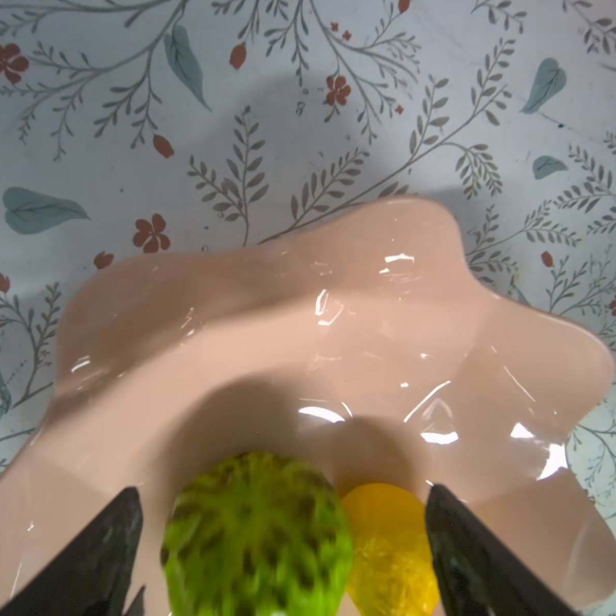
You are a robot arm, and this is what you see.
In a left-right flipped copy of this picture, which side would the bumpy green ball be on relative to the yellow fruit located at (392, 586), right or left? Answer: right
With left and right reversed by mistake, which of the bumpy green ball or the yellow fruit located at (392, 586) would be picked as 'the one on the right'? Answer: the bumpy green ball
